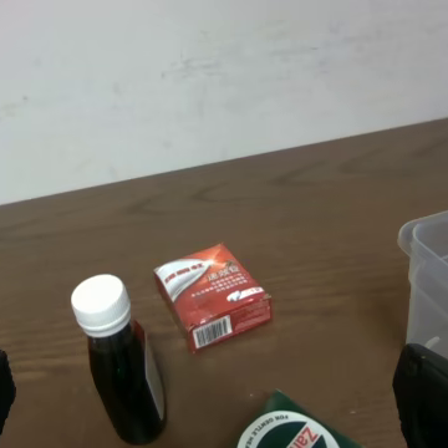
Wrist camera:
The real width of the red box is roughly 6.7 centimetres.
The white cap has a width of 2.9 centimetres.
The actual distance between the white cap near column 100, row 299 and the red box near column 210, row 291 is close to 12.2 centimetres.
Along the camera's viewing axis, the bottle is 23.1 centimetres out.
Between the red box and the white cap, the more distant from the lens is the red box.
